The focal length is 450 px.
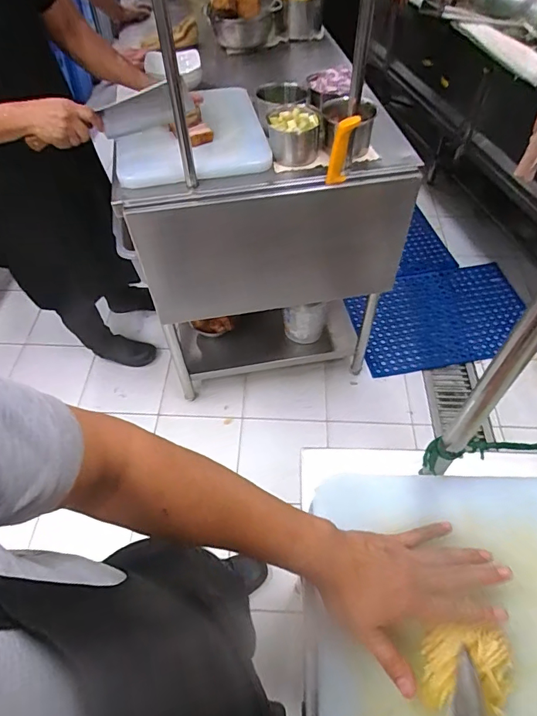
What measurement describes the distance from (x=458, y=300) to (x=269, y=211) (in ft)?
4.316

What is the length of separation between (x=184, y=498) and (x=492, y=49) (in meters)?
2.050

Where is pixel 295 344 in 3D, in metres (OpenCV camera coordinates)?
(0.105, -0.051, 1.729)

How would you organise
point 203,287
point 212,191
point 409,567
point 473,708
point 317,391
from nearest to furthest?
1. point 473,708
2. point 409,567
3. point 212,191
4. point 203,287
5. point 317,391

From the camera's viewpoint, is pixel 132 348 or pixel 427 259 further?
pixel 427 259

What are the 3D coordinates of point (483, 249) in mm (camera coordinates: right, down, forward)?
(1052, -533, 2195)

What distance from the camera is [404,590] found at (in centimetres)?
43.5

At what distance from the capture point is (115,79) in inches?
50.27

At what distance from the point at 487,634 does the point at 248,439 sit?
4.197 feet

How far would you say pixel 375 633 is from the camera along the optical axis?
1.355 feet

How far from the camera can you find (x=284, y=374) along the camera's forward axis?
178.4 cm

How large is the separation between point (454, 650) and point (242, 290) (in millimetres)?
952

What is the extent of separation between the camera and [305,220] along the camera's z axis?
1.060 m

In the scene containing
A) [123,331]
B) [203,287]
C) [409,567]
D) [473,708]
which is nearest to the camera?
[473,708]

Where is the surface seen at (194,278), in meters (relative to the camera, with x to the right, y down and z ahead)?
(-0.194, -0.209, 1.174)

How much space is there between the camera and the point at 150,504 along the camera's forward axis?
0.371 meters

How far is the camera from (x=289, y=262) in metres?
1.163

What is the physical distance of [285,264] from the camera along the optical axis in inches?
45.88

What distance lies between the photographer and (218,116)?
3.584 feet

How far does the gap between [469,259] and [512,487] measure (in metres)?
1.966

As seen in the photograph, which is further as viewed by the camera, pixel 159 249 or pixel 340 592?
pixel 159 249

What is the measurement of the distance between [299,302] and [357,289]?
0.166m

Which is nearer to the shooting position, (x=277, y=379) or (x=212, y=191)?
(x=212, y=191)
